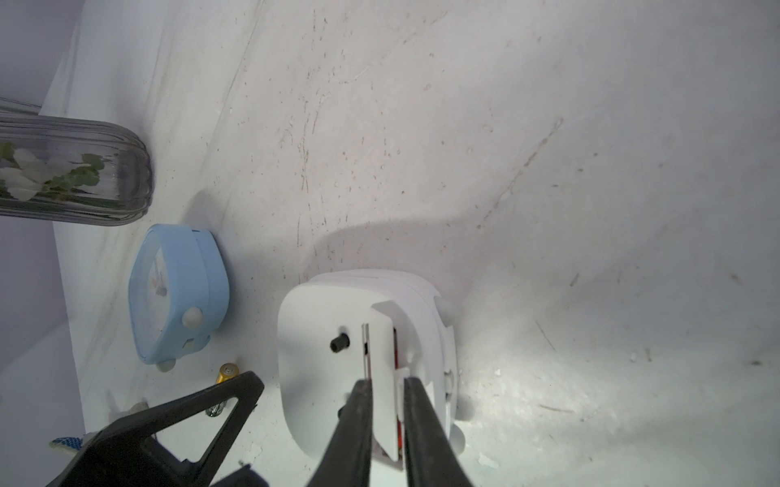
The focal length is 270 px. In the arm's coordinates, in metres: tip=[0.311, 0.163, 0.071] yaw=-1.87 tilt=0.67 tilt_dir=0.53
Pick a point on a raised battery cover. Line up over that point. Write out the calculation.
Raised battery cover: at (382, 349)
Going straight down, the gripper lands at: (409, 370)
Offset right in the image: about -0.012 m
Offset up in the image: about 0.006 m
Image right, in the arm's axes = (cos(yaw), sin(yaw)) = (cos(-1.87), sin(-1.87)) = (-0.295, -0.956)
Image up, in the arm's axes = (-sin(yaw), cos(yaw)) = (0.956, -0.295)
Move = offset right * image right + offset up * image up = -0.012 * (-0.295, -0.956) + 0.006 * (0.956, -0.295) = (0.009, 0.010) m
New position = tip + move = (0.311, 0.163) + (0.009, 0.010) = (0.320, 0.173) m
Length of the move = sqrt(0.009^2 + 0.010^2) = 0.013 m
Lined up before moving (within 0.02 m)? 0.013 < 0.02, so yes
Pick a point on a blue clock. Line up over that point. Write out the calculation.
Blue clock: at (177, 291)
Going straight down, the gripper lands at: (409, 370)
Offset right in the image: about -0.174 m
Offset up in the image: about 0.011 m
Image right, in the arm's axes = (cos(yaw), sin(yaw)) = (cos(-1.87), sin(-1.87)) = (-0.295, -0.956)
Image up, in the arm's axes = (-sin(yaw), cos(yaw)) = (0.956, -0.295)
Move = offset right * image right + offset up * image up = -0.174 * (-0.295, -0.956) + 0.011 * (0.956, -0.295) = (0.062, 0.163) m
New position = tip + move = (0.311, 0.163) + (0.062, 0.163) = (0.373, 0.326) m
Length of the move = sqrt(0.062^2 + 0.163^2) = 0.174 m
Lined up before moving (within 0.02 m)? 0.174 >= 0.02, so no
